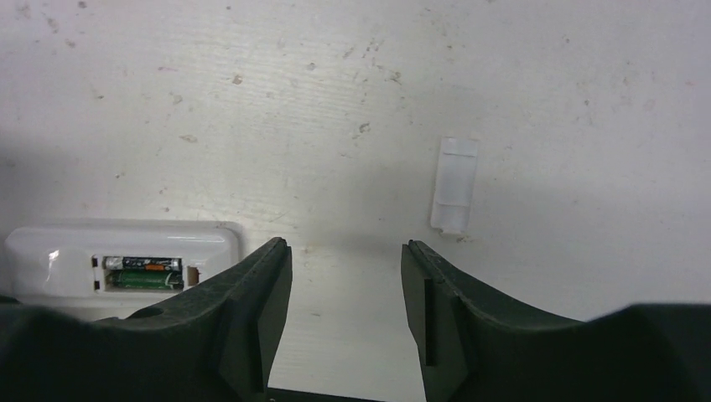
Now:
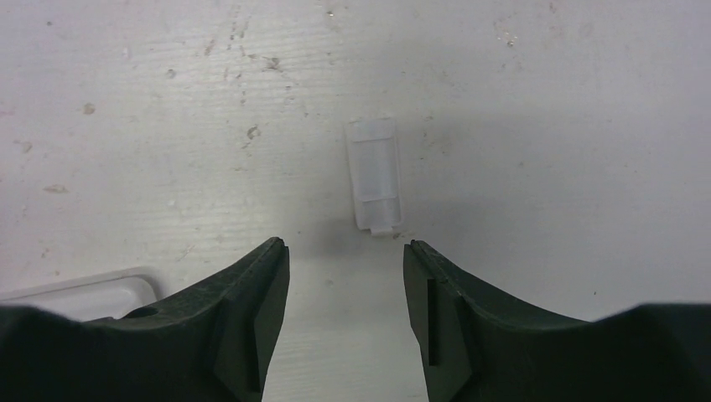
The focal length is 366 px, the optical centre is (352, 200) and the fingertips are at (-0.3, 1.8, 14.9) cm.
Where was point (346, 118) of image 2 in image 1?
[443, 133]
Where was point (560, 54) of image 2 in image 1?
[624, 118]
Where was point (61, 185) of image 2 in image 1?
[194, 136]
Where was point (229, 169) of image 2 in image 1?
[336, 153]
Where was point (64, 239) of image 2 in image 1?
[183, 182]
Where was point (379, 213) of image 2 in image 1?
[450, 217]
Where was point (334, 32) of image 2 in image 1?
[449, 62]
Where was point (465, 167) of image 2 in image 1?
[530, 193]
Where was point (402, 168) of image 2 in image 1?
[478, 183]
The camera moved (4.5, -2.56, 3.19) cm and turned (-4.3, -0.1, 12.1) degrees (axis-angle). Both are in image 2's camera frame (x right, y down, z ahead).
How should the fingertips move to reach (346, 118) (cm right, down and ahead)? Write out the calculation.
Match in image 1: (443, 133)
Lens distortion: small
With the camera's turn undone = (443, 133) rotated by (4.3, 0.1, -12.1) degrees = (426, 86)
Parallax in x = 426 - 346 = 80 px
Pixels from centre = 426 - 352 = 74 px
Depth = (focal length * move right - pixels from centre * move ahead) / parallax = (366 * 4.5 - 74 * 3.19) / 80 = (1647 - 236.06) / 80 = 1410.94 / 80 = 17.6 cm
Right of the camera = (x - centre x) * depth / focal length = (346 - 352) * 17.6 / 366 = -0.3 cm
Down from the camera = (y - centre y) * depth / focal length = (118 - 200) * 17.6 / 366 = -3.9 cm
Offset = (right, down, depth) - fingertips = (-0.3, -3.9, 17.6) - (-0.3, 1.8, 14.9) = (0.0, -5.7, 2.7) cm
If I closed now, would that point be between the fingertips? no
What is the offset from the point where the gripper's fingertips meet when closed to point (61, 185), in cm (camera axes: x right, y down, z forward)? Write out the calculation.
Match in image 1: (194, 136)
Lens distortion: small
With the camera's turn undone = (194, 136) rotated by (4.3, 0.1, -12.1) degrees = (180, 143)
Parallax in x = 180 - 61 = 119 px
Pixels from centre = 180 - 352 = -172 px
Depth = (focal length * move right - pixels from centre * move ahead) / parallax = (366 * 4.5 - (-172) * 3.19) / 119 = (1647 - (-548.68)) / 119 = 2195.68 / 119 = 18.5 cm
Right of the camera ~ -15.0 cm
Down from the camera ~ -0.8 cm
Offset = (right, down, depth) - fingertips = (-15.0, -0.8, 18.5) - (-0.3, 1.8, 14.9) = (-14.7, -2.6, 3.6) cm
If I closed now, would that point be between the fingertips? no
